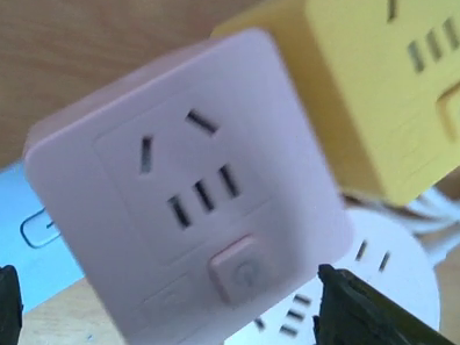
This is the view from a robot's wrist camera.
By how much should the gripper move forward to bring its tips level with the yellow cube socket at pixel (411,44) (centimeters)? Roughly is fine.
about 4 centimeters
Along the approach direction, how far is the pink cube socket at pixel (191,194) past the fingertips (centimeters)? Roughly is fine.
about 1 centimeter
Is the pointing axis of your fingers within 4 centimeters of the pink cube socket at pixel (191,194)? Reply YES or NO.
YES
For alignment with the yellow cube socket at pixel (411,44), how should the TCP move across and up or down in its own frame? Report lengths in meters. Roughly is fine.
0.06 meters to the right, 0.04 meters up
